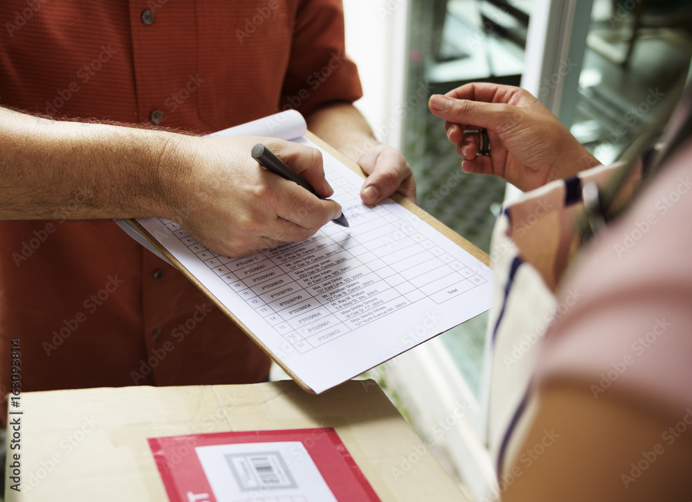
What's farther from the viewpoint: pixel (80, 320) or pixel (313, 218)?
Pixel (80, 320)
Along the viewing direction, how far away is the black pen at (286, 173)?
743 millimeters
I want to know how far the white paper form at (344, 284) is from the camera.
727 millimeters
